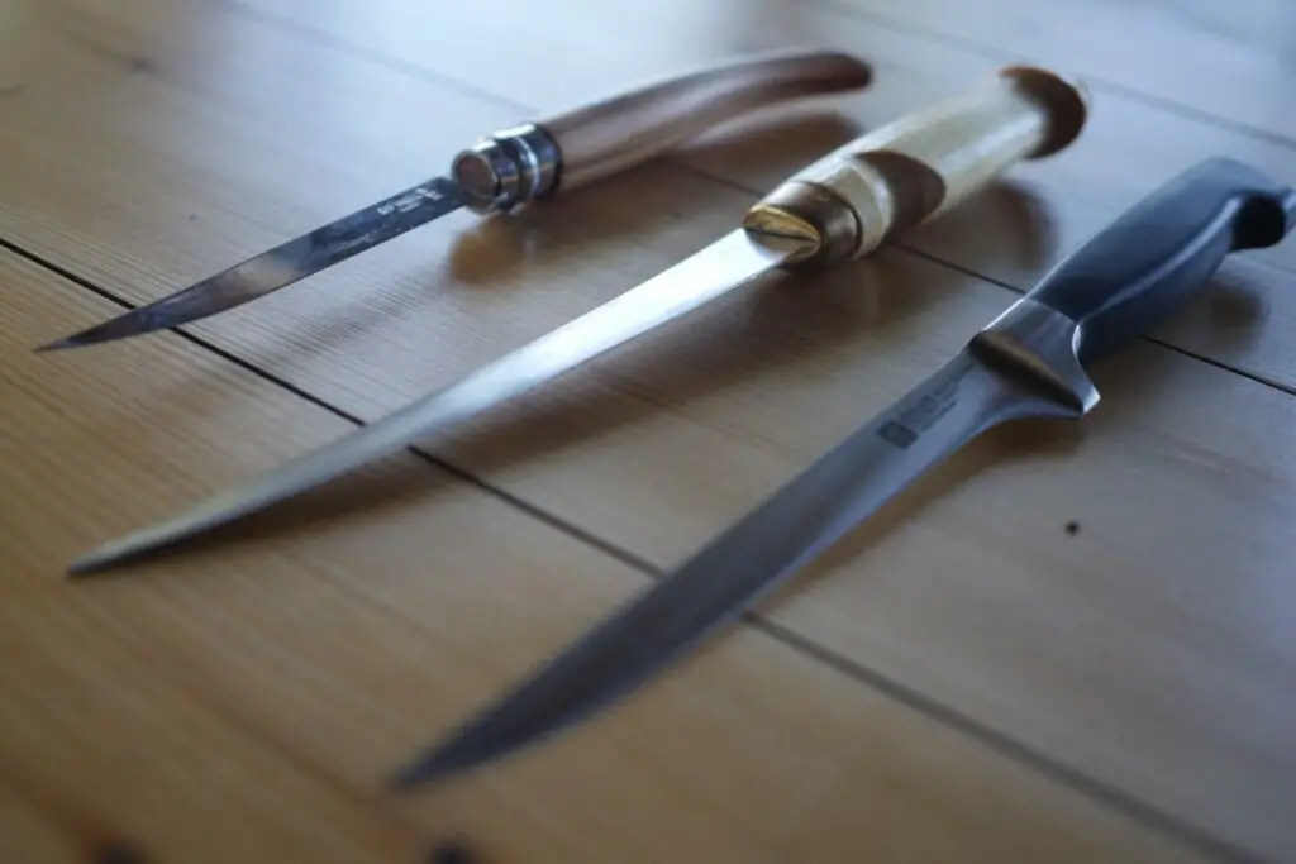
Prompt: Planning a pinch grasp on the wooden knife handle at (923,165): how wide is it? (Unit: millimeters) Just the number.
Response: 25

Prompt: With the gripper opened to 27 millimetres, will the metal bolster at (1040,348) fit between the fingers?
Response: Yes

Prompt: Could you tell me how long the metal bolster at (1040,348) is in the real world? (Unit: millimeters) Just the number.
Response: 28

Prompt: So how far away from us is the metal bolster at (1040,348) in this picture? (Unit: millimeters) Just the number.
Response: 444

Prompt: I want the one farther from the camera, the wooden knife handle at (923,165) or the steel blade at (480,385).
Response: wooden knife handle

